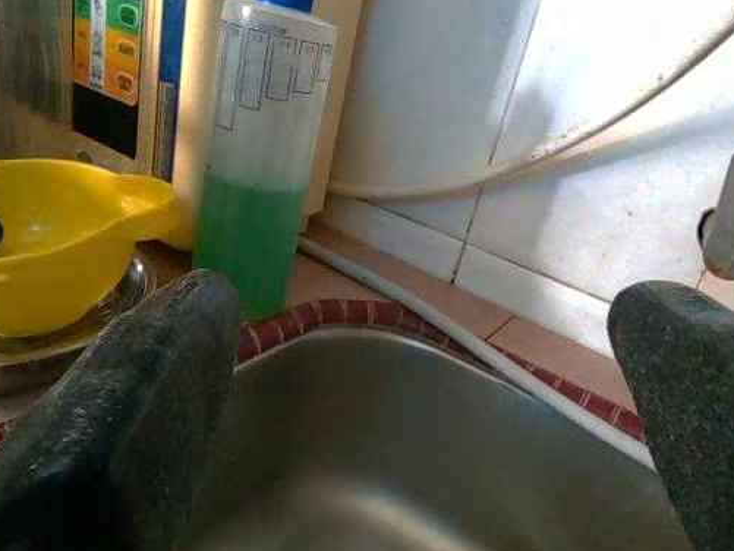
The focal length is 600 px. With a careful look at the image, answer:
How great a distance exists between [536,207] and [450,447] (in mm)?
182

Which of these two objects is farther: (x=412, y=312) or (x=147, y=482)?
(x=412, y=312)

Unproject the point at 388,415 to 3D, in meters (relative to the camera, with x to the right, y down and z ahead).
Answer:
(0.015, 0.098, 0.414)

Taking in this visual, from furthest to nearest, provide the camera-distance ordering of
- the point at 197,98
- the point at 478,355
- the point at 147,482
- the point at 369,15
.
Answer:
the point at 369,15 > the point at 478,355 > the point at 197,98 > the point at 147,482

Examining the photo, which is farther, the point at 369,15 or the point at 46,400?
the point at 369,15

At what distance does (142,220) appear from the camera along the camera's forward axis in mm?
283

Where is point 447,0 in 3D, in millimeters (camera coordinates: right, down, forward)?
(59, -203, 432)

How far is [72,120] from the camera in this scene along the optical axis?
0.395 metres

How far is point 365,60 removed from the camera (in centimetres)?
47.8

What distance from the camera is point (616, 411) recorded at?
35.8 centimetres

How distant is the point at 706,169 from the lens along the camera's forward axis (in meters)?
0.364

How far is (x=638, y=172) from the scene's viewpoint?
386mm

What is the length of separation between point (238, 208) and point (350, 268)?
0.135m

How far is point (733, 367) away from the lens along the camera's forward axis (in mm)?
70

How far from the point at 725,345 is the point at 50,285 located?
25.5cm

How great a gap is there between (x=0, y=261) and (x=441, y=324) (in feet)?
0.848

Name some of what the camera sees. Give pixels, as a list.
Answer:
- yellow bowl [28, 254]

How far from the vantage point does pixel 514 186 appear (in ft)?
1.424
